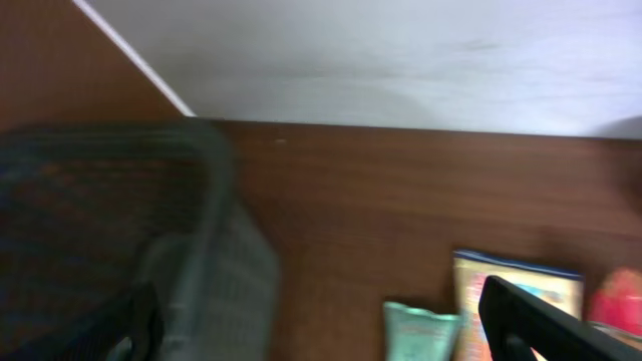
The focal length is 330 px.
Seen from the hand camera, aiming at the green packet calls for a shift down.
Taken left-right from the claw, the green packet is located 12.3cm right.
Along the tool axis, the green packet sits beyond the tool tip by 20.4cm.
